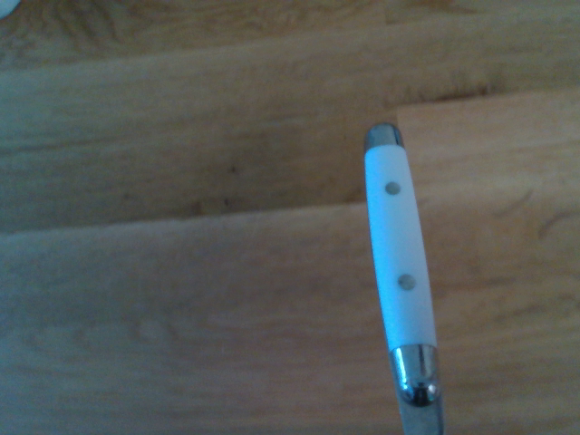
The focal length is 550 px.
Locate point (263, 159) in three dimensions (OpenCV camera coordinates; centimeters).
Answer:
(-1.4, -2.6, 27.1)

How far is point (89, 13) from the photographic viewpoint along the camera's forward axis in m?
0.317

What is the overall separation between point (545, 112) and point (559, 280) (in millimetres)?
79

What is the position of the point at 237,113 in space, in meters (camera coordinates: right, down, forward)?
(-0.027, -0.051, 0.282)

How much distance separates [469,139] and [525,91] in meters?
0.036

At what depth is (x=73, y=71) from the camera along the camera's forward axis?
30.6 cm

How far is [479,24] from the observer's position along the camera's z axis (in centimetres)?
27.8

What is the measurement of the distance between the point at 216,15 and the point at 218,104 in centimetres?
5.6

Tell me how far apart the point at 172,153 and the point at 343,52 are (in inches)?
4.03

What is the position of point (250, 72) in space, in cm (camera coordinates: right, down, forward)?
(-2.1, -7.4, 28.9)

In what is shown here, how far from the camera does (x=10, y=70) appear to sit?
31.2cm

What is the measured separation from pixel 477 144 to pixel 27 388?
0.767ft

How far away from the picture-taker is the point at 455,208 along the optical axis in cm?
24.7

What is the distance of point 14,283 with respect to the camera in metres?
0.270

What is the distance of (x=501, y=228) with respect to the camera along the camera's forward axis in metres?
0.241

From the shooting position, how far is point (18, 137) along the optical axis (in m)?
0.298

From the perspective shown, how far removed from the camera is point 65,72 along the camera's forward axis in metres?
0.307

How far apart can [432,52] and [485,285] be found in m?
0.121
